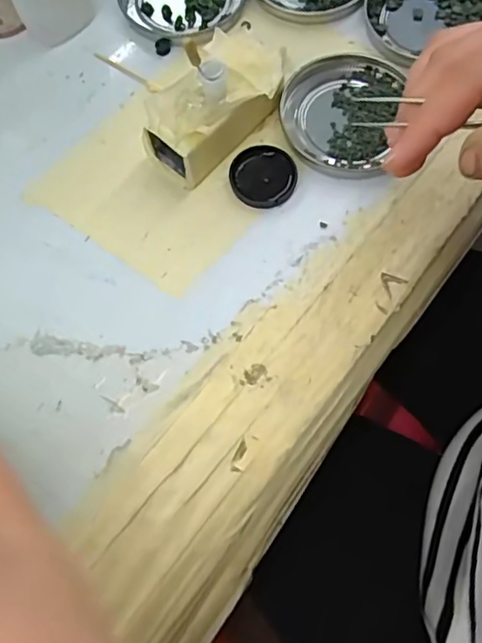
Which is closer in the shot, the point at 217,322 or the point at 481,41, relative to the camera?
the point at 481,41

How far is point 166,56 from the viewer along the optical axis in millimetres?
345

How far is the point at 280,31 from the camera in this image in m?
0.344

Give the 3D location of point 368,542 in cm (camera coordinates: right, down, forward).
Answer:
(11.7, 20.0, 55.1)

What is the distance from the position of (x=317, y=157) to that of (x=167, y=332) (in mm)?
127

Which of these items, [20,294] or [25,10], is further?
[25,10]

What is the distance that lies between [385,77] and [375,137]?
4.7cm

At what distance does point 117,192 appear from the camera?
0.316 meters

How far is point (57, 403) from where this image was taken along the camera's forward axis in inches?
11.12

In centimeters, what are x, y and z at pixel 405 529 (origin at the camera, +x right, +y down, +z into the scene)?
(15.0, 18.9, 55.0)

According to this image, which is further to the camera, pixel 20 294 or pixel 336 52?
pixel 336 52

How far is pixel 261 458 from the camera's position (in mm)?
268

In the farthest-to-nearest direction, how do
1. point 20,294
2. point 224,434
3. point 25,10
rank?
point 25,10, point 20,294, point 224,434

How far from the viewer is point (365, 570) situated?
1.775ft

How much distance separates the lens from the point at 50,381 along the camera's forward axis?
28.5 cm

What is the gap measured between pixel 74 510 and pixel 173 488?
0.044 m

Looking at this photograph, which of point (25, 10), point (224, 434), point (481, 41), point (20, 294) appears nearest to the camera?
point (481, 41)

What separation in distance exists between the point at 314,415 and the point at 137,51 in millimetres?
241

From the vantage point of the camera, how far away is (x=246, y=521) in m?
0.261

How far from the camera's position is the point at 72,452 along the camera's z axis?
0.275 meters

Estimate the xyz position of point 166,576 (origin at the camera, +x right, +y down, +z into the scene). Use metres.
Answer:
(-0.030, 0.103, 0.248)

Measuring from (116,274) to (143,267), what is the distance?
14mm
